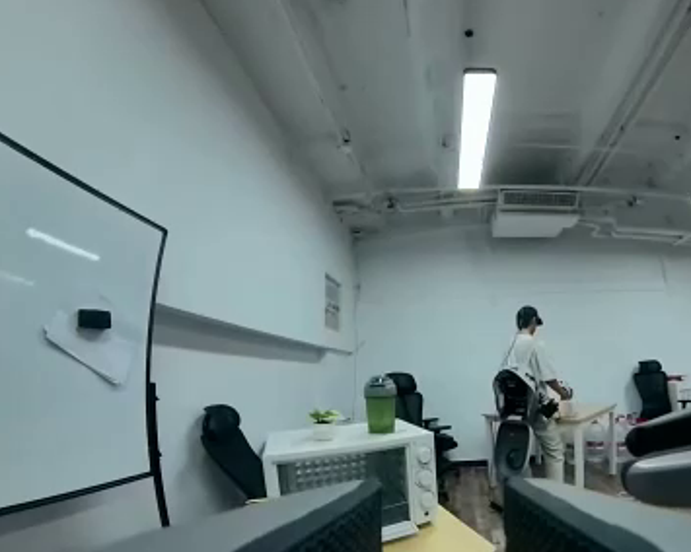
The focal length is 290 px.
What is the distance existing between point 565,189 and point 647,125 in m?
1.222

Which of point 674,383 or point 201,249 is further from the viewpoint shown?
point 674,383

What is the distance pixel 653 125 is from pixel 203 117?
13.062 ft

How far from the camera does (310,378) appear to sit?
284.3 centimetres

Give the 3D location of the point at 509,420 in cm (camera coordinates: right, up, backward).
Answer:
(119.4, -109.6, -178.7)

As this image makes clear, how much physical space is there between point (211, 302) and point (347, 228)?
2.654 metres

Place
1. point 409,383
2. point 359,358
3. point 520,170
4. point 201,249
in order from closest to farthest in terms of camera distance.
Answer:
point 201,249
point 409,383
point 520,170
point 359,358

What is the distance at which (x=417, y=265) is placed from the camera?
12.730ft

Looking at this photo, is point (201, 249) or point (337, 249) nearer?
point (201, 249)

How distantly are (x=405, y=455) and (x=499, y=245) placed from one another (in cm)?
359.0

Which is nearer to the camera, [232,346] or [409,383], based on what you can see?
[232,346]

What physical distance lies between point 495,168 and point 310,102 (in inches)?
85.07

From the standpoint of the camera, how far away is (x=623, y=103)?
1.775 m

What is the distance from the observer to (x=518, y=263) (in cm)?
339.9

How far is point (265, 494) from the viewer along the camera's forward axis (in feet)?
4.534

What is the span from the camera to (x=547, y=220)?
292.1 cm

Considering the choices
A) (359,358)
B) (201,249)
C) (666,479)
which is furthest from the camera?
(359,358)

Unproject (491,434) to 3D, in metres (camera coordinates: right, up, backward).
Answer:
(1.426, -1.626, -2.437)

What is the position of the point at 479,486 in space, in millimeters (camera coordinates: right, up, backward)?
(1232, -2125, -2230)

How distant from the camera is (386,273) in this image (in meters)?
4.000

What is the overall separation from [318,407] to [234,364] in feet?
4.163

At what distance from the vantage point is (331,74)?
2.186 meters

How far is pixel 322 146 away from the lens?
272.0 centimetres
